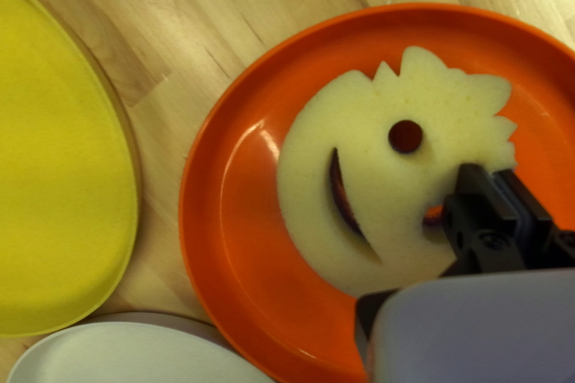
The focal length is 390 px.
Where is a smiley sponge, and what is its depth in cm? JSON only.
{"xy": [384, 255], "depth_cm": 16.8}
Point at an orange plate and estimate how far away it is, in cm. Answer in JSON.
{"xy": [280, 312], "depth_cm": 26.5}
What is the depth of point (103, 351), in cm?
29.8
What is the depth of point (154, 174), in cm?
24.2
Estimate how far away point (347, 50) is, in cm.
19.9
